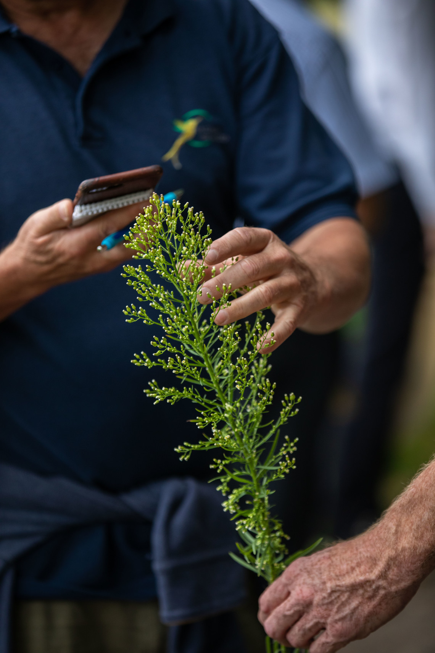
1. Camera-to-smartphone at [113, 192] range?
105.7 centimetres
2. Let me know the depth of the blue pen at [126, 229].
118.7 centimetres
